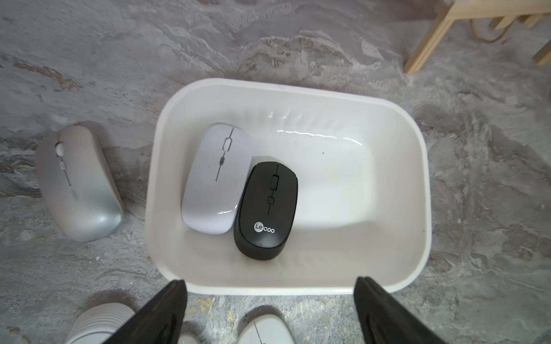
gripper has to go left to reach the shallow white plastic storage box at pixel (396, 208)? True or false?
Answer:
False
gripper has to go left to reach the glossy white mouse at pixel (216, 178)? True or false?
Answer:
True
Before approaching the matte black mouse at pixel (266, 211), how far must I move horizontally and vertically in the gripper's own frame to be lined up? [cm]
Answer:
Left: 0.4 cm and down: 2.7 cm
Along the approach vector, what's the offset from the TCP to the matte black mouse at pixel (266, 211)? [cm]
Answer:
~9.3 cm
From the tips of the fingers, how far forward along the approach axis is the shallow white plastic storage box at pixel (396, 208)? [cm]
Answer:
~10.6 cm
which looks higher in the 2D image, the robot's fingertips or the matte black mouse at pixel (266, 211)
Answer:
The matte black mouse at pixel (266, 211)
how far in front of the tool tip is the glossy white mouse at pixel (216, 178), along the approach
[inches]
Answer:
~4.2 in
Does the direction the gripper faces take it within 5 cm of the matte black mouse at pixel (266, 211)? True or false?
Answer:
True
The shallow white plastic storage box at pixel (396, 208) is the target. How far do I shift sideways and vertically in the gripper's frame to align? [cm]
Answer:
Right: 13.4 cm and down: 3.4 cm
